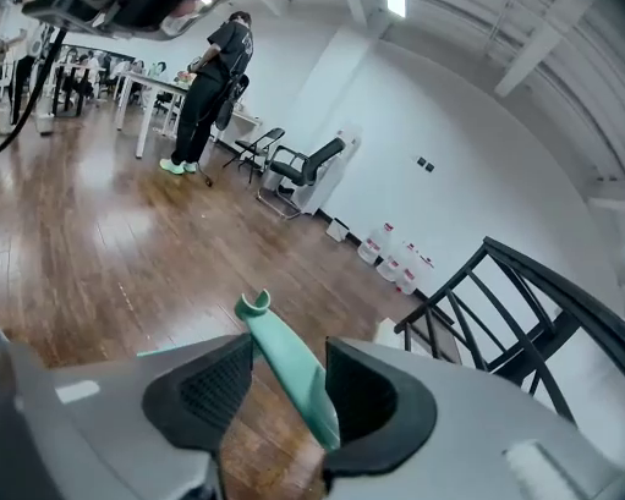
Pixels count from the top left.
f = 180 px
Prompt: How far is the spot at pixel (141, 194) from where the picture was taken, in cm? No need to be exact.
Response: Approximately 94 cm

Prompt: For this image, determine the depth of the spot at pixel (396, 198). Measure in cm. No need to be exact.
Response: Approximately 209 cm

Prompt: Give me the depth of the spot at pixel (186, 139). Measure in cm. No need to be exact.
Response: Approximately 128 cm

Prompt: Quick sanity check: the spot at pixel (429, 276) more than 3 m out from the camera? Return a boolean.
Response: False

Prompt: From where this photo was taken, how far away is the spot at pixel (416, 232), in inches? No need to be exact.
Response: Approximately 83 in

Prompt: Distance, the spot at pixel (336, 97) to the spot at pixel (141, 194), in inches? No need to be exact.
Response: Approximately 94 in

